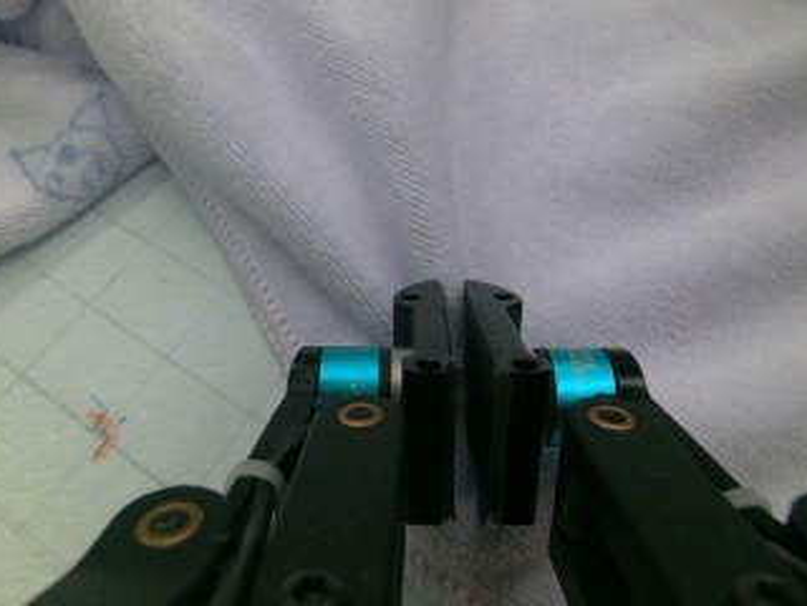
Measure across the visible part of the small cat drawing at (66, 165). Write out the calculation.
True size ≈ 2.1 cm
Opposite edges: (35, 186), (109, 138)
Size in pixels = sqrt((109 - 35)^2 + (186 - 138)^2) = 88 px
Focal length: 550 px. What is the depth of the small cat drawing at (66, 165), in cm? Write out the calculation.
Depth = focal length * true size / size in pixels = 550 * 2.1 / 88 = 13.1 cm
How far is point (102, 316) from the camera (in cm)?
12.2
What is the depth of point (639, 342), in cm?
10.0
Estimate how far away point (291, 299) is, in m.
0.103
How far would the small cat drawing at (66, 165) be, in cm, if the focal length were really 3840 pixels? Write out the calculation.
Depth = focal length * true size / size in pixels = 3840 * 2.1 / 88 = 91.6 cm
